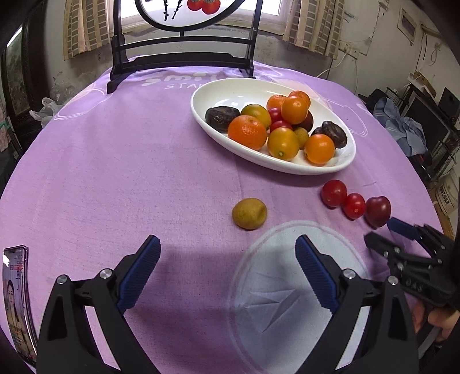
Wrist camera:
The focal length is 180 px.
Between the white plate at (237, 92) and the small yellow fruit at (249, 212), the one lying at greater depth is the white plate.
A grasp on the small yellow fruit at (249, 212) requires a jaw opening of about 3 cm.
